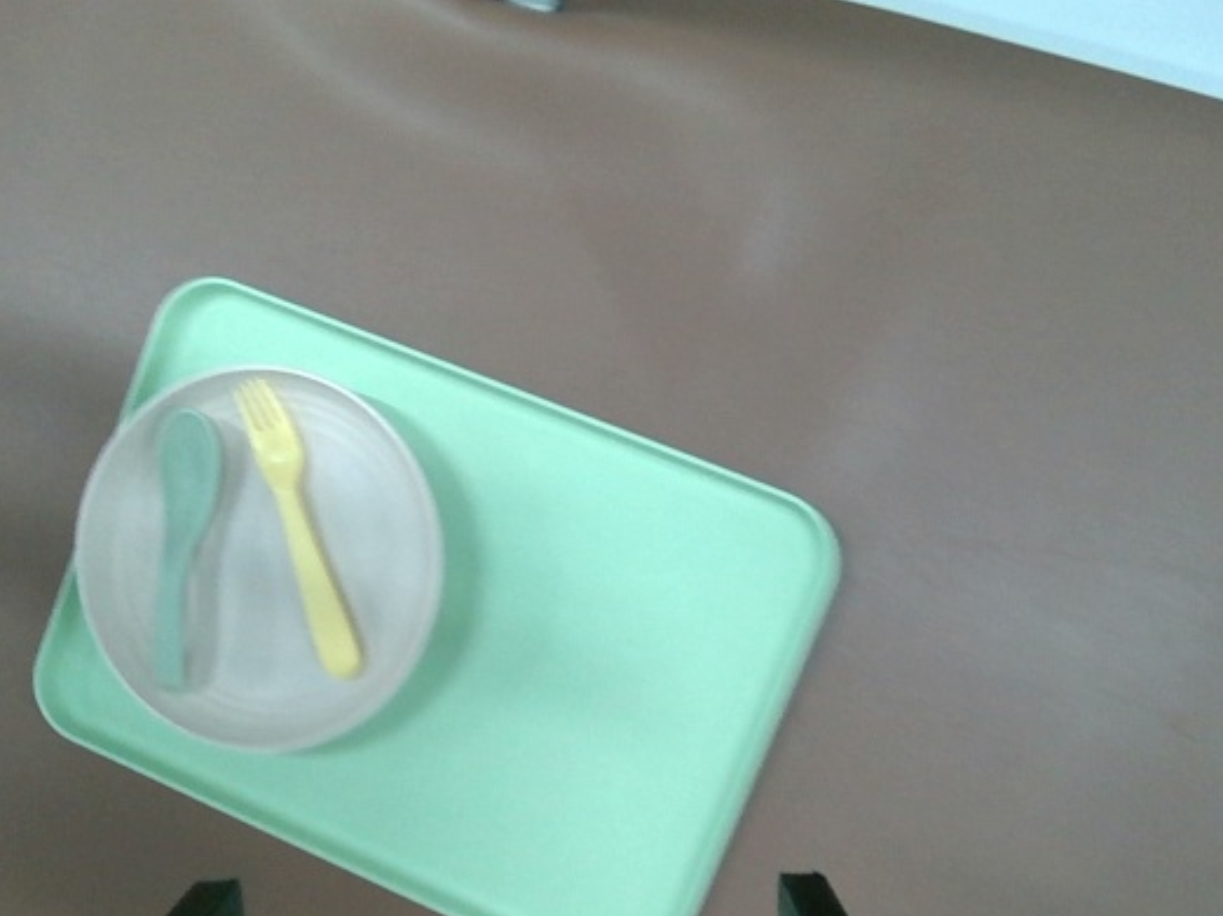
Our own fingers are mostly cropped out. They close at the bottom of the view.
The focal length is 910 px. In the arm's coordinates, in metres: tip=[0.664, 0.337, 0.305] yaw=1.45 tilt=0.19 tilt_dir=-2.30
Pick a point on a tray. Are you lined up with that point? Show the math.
Tray: pixel (591, 701)
Where the gripper would land: (639, 673)
Gap right in the picture ≈ -0.025 m
Gap up in the picture ≈ -0.014 m
Picture right, in the arm's axes = (cos(yaw), sin(yaw)) = (cos(1.45), sin(1.45)) = (0.121, 0.993)
Picture up, in the arm's axes = (-sin(yaw), cos(yaw)) = (-0.993, 0.121)
Move = gap right · picture right + gap up · picture up = -0.025 · (0.121, 0.993) + (-0.014) · (-0.993, 0.121) = (0.011, -0.027) m
New position = tip + move = (0.664, 0.337) + (0.011, -0.027) = (0.675, 0.310) m
Length of the move = √(0.011² + (-0.027)²) = 0.029 m
Lined up (within 0.02 m)? 0.029 ≥ 0.02, so no
